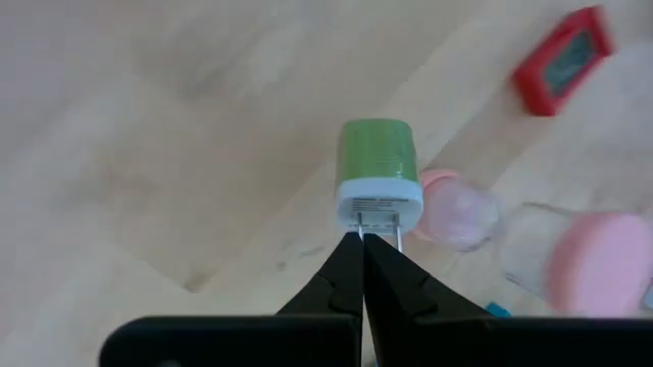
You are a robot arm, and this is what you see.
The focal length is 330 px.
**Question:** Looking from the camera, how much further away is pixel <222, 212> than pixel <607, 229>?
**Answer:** 54 millimeters.

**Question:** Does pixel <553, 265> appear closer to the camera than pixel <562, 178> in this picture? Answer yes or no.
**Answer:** Yes.

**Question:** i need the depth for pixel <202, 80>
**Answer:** 146 millimeters.

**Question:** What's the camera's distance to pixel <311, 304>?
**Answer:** 62 millimeters.

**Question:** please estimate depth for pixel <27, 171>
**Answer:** 132 millimeters.

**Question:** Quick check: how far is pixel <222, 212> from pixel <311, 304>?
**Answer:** 112 millimeters.

